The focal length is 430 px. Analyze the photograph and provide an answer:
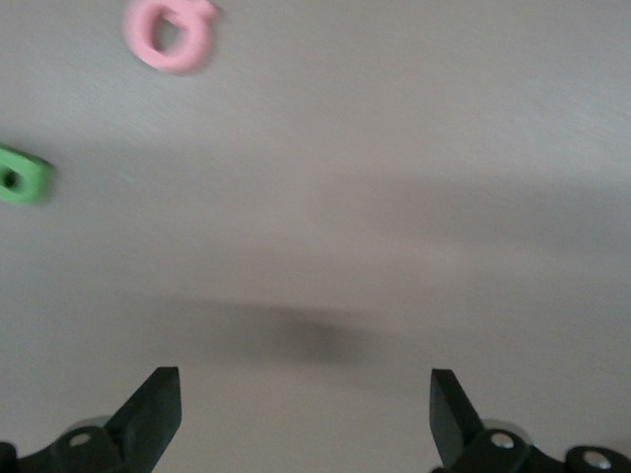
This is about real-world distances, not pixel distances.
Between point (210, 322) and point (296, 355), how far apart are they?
0.047 meters

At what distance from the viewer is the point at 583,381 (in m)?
0.208

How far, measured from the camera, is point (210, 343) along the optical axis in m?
0.223

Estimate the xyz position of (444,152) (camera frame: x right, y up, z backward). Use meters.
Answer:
(0.059, 0.038, -0.192)

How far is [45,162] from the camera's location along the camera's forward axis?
0.691ft

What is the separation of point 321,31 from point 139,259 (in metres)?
0.140

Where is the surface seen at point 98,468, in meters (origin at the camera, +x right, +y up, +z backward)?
(-0.045, -0.049, -0.091)

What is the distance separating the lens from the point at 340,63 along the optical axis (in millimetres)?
189

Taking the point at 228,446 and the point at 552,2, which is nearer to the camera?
the point at 552,2

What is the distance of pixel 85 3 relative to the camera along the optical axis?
19.4cm

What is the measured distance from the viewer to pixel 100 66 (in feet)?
0.653

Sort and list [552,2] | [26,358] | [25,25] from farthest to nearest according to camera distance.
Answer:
1. [26,358]
2. [25,25]
3. [552,2]

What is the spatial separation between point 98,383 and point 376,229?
170mm

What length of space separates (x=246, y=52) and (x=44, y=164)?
11.1 centimetres

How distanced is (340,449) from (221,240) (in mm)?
128

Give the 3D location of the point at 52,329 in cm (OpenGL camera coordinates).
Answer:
(-13.9, -4.9, -22.9)

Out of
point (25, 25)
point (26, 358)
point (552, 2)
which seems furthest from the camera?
point (26, 358)

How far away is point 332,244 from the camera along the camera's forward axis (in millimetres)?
206

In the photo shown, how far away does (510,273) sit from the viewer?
20.1 centimetres

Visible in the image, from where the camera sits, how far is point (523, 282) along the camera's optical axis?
201mm

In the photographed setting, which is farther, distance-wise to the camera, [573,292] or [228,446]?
[228,446]

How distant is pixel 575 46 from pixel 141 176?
0.674ft

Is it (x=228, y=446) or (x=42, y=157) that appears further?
(x=228, y=446)
